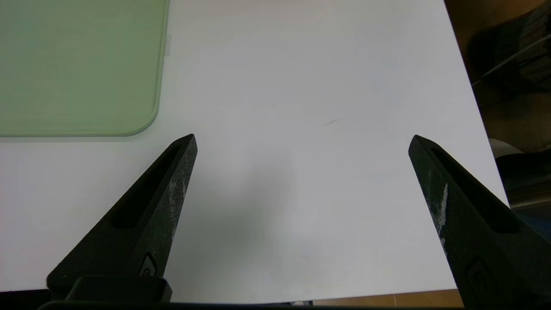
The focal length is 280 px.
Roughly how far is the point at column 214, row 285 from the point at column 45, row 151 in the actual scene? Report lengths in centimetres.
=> Roughly 22.1 cm in a straight line.
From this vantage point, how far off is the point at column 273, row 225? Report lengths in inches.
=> Around 11.3 in.
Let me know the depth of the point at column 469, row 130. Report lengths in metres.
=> 0.350 m, roughly.
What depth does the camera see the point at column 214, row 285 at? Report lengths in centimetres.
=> Somewhere near 26.2 cm.
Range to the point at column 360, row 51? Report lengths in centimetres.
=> 37.3 cm from the camera.
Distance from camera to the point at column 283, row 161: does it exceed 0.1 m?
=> yes
